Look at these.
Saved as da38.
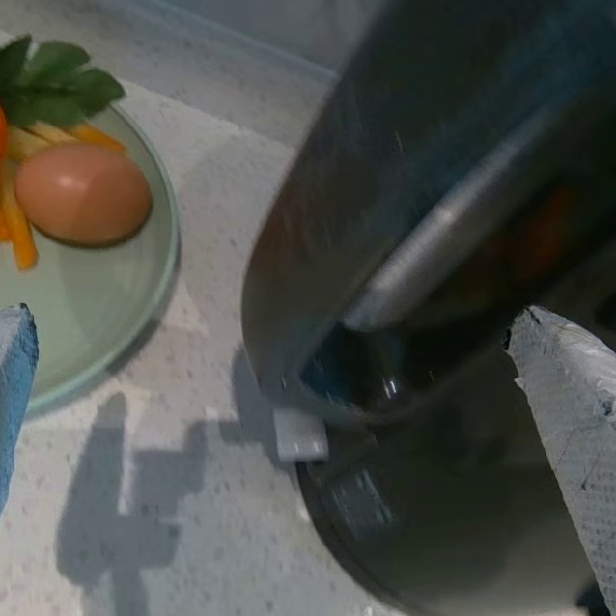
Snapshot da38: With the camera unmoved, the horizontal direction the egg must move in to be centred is right.
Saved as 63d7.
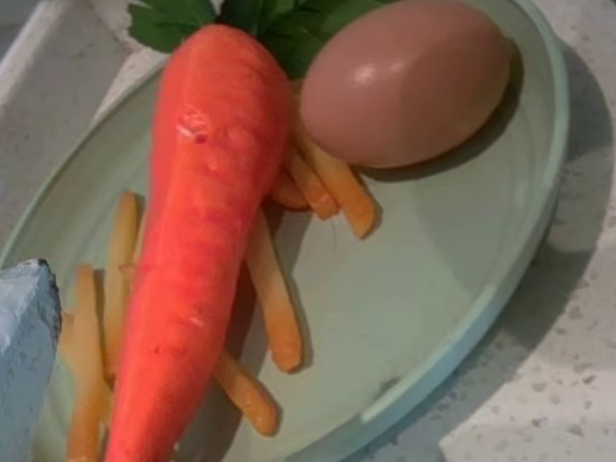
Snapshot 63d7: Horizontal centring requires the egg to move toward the left.
